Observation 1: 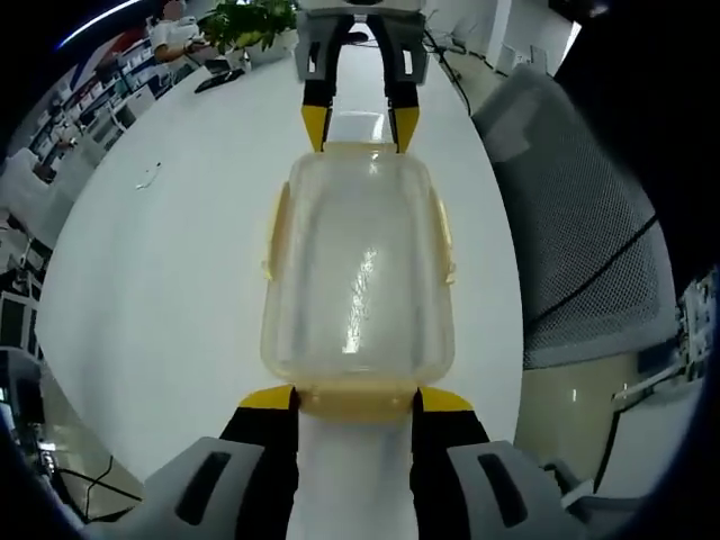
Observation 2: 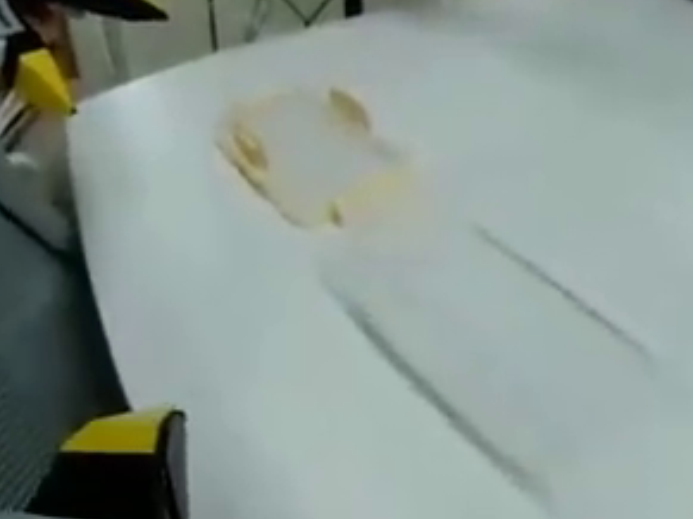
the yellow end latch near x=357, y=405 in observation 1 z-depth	10.6 cm
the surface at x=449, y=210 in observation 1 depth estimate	24.8 cm
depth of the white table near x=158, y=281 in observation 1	21.5 cm
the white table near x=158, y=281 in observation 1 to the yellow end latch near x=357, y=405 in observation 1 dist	27.2 cm
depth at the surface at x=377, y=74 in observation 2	51.3 cm
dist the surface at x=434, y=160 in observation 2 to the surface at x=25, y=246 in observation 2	31.5 cm
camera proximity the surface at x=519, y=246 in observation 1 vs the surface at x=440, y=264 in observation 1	The surface at x=440, y=264 in observation 1
